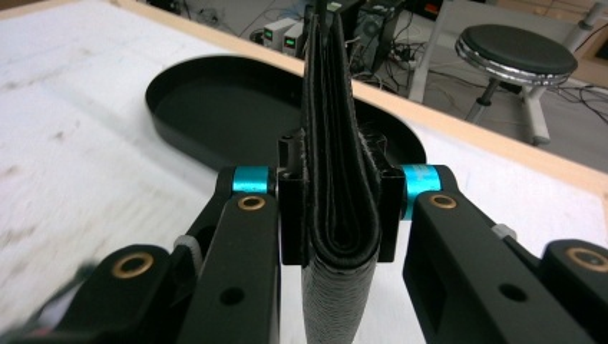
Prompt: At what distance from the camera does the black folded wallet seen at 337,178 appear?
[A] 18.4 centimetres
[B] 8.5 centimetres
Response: [B] 8.5 centimetres

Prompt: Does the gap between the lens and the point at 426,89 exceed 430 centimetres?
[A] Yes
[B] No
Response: [B] No

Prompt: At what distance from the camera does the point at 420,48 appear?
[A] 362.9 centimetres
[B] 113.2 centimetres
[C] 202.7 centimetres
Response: [C] 202.7 centimetres

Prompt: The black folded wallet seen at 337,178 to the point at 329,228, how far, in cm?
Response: 1.4 centimetres

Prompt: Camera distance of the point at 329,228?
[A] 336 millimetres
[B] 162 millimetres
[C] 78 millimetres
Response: [C] 78 millimetres

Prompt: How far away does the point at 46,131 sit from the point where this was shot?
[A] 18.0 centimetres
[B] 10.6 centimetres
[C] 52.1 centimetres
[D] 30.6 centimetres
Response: [D] 30.6 centimetres

